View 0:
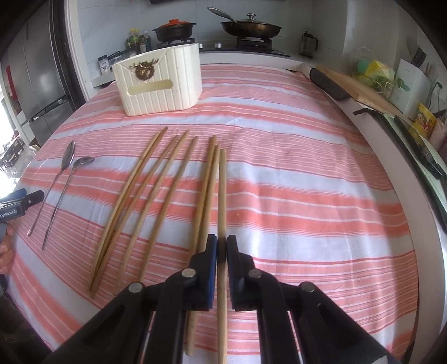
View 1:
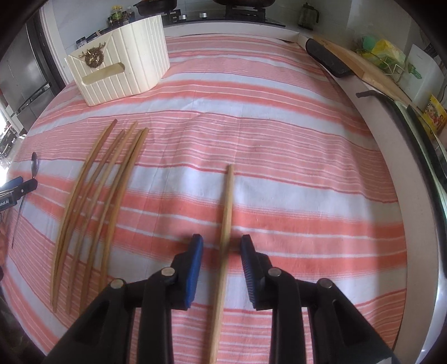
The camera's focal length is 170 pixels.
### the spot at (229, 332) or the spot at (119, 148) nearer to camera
The spot at (229, 332)

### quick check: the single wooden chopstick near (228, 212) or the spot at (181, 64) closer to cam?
The single wooden chopstick near (228, 212)

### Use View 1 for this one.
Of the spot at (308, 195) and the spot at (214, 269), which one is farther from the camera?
The spot at (308, 195)

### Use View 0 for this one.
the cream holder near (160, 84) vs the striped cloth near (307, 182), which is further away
The cream holder

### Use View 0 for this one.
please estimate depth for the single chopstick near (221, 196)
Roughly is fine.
166 millimetres

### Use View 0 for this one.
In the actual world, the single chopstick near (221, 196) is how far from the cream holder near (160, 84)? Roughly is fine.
241 millimetres

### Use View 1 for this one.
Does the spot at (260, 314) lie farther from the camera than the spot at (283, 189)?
No

